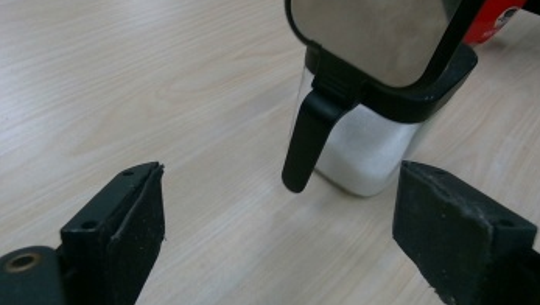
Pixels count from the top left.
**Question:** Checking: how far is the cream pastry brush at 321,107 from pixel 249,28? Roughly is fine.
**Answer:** not in view

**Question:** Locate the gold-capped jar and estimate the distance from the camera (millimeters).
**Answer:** not in this picture

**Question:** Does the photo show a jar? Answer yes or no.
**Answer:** yes

